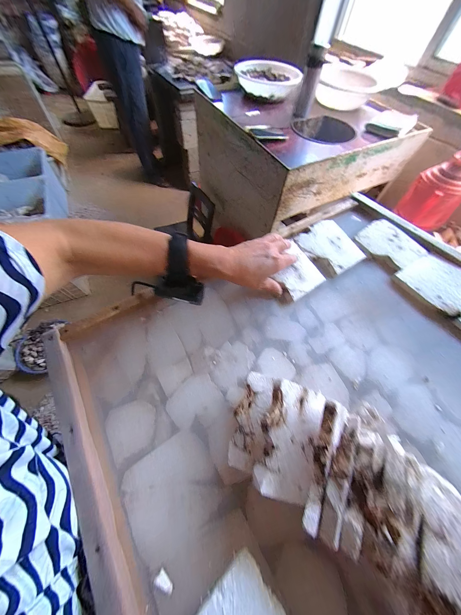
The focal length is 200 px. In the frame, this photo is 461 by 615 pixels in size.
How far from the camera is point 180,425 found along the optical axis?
29.1cm

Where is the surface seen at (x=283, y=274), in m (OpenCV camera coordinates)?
(0.093, -0.058, 0.359)

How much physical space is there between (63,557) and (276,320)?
1.187 ft

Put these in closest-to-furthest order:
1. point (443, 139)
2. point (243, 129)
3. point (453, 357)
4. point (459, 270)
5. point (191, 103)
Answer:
1. point (453, 357)
2. point (459, 270)
3. point (243, 129)
4. point (443, 139)
5. point (191, 103)

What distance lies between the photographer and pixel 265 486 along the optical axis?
0.200 meters

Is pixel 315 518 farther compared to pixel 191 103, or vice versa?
pixel 191 103

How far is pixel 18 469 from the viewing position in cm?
16.0

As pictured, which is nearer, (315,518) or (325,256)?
(315,518)

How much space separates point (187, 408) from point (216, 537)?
13.9 cm

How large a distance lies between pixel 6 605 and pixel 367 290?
52.2 cm

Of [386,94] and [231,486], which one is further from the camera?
[386,94]

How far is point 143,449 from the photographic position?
0.270 meters

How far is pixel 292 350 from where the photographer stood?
1.167 ft

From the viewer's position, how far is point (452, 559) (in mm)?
156

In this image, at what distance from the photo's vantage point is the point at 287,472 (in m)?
0.214

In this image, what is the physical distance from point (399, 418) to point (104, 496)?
38.8cm

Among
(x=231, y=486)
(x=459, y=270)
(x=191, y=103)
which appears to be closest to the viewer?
(x=231, y=486)

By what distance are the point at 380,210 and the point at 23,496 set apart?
0.666 meters

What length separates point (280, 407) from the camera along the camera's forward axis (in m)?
0.230

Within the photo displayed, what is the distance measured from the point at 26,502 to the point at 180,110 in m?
2.073

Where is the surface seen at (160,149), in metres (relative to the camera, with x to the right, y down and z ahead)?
(-0.759, -1.707, 2.188)

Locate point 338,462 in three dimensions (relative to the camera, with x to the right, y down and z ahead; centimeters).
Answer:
(10.2, 14.7, 19.2)

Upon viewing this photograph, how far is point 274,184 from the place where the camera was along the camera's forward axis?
0.767 metres
